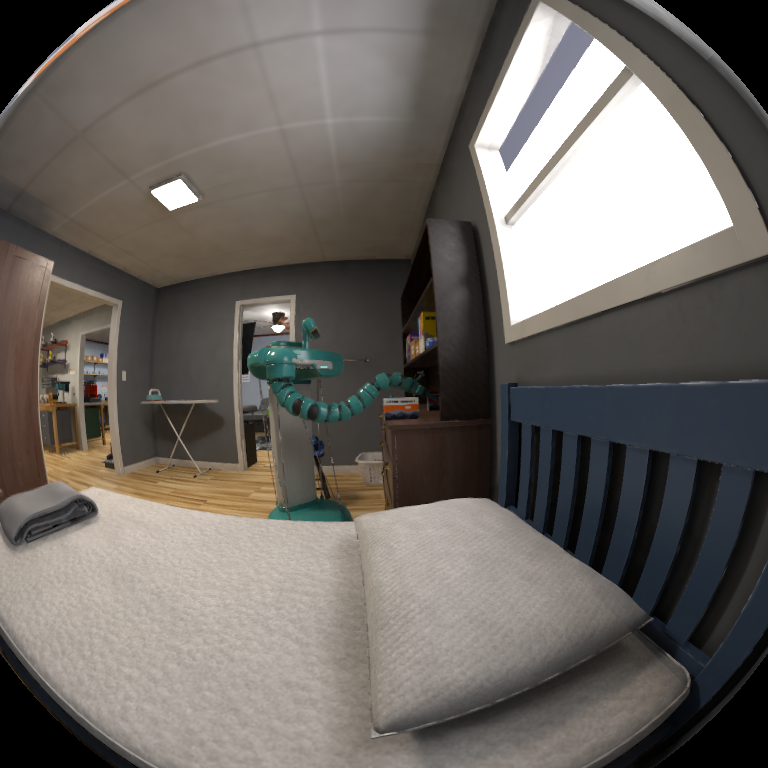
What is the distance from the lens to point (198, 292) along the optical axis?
3044mm

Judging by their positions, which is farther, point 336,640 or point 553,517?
point 553,517

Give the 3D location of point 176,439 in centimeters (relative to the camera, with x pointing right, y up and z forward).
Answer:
(-274.5, -73.4, 299.2)

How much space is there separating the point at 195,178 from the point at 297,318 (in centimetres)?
194.9

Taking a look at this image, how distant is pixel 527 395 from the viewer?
787 mm

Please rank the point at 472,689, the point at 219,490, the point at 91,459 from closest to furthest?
the point at 472,689, the point at 219,490, the point at 91,459

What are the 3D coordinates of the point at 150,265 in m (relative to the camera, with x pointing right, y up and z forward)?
(-2.791, 1.416, 2.354)

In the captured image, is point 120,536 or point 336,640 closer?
point 336,640

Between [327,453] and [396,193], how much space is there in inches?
106.28

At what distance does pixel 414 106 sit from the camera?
102.5 cm

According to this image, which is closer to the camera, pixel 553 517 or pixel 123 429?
pixel 553 517

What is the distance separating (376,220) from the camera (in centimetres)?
231.7

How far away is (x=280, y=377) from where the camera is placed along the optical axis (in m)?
1.337

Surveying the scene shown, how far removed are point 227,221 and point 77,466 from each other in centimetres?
381.0

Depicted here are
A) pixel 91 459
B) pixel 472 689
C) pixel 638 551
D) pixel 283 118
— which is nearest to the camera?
pixel 472 689

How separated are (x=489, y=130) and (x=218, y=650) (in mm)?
1851

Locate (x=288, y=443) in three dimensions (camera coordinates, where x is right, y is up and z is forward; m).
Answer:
(-0.570, -0.355, 1.599)

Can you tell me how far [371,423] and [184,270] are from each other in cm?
302.8

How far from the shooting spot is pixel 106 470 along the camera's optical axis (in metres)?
2.252

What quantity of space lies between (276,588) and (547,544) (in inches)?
22.01

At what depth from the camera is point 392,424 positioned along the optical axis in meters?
1.139

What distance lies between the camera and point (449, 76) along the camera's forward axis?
2.576 feet

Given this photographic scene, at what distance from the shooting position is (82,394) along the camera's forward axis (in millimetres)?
2958
